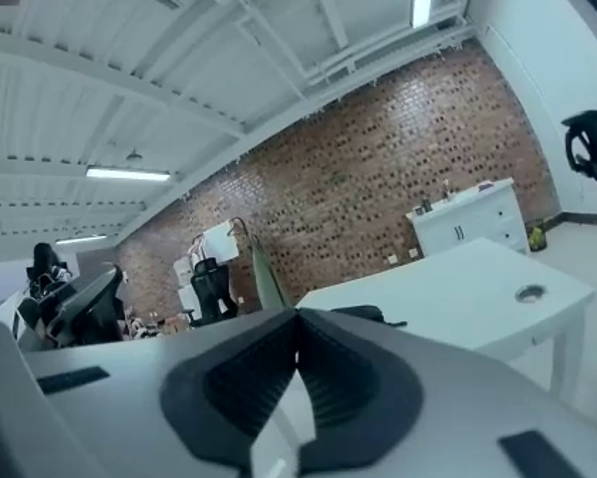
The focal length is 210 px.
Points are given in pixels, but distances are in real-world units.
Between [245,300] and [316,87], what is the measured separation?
10.161ft

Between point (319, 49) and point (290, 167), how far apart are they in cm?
143.6

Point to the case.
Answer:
(366, 316)

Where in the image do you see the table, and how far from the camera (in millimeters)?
(462,282), 485 millimeters

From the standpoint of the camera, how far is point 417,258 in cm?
218.8

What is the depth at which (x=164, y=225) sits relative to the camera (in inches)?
151.94

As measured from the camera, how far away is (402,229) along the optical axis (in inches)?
86.95

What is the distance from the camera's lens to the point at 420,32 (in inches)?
62.96

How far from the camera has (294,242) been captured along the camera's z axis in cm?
274.9

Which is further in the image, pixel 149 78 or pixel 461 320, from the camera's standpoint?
pixel 149 78

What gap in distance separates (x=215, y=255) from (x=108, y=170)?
5.493ft

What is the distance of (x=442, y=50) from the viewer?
5.307ft

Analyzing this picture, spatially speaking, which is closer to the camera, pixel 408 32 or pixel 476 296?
pixel 476 296

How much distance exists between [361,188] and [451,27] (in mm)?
2249

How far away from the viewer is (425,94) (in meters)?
1.832

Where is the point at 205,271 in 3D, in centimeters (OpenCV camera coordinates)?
(-101.6, 37.0, 228.1)

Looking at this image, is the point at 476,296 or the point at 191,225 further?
the point at 191,225

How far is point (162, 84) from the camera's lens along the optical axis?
5.129 feet

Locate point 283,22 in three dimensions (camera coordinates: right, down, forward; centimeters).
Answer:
(-12.6, -188.8, 133.3)
